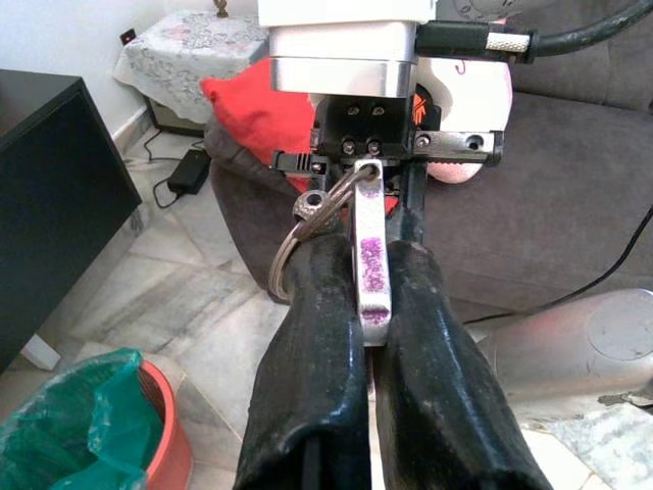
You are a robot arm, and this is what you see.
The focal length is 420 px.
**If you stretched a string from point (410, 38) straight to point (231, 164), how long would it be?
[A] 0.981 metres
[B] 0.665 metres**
B

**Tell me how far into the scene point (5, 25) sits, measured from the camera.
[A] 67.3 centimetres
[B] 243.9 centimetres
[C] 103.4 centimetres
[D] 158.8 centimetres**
C

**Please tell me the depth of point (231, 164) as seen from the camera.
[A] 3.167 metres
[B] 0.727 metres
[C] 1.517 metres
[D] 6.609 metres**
B

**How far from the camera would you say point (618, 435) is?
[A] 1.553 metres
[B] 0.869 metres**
B

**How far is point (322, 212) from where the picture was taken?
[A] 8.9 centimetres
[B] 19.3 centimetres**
A

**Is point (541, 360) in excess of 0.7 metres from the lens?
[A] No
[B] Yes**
A

